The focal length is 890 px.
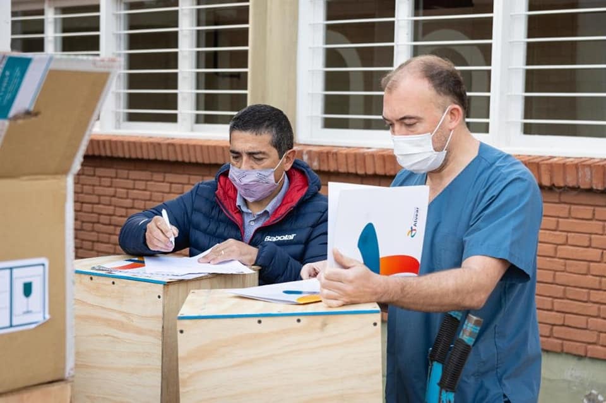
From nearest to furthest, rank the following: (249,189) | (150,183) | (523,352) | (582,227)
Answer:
(523,352), (249,189), (582,227), (150,183)

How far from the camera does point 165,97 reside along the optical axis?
7.41 m

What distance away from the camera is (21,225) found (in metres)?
1.73

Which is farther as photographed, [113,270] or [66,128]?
[113,270]

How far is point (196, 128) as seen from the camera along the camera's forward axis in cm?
705

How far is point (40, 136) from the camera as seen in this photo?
1.72 meters

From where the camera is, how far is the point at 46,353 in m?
1.79

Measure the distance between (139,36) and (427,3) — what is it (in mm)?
2764

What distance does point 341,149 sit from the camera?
230 inches

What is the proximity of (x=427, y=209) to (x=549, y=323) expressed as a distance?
2859 mm

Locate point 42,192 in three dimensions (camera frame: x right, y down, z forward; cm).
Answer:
(-51, -2, 176)

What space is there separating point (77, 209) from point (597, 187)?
15.0ft

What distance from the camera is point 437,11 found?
5.76 metres

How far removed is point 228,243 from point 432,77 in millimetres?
948

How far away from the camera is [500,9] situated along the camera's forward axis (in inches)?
208

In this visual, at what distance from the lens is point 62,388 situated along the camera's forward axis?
5.93 ft

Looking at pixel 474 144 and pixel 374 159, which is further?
pixel 374 159

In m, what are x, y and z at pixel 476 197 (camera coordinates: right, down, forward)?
(0.50, -0.01, 2.59)

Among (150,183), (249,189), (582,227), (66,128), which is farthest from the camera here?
(150,183)

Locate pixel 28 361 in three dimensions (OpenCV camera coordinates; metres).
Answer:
(-0.54, 0.32, 1.76)

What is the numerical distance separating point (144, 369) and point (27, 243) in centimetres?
101

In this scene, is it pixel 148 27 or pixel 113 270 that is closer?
pixel 113 270

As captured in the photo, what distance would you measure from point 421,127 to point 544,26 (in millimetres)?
2948
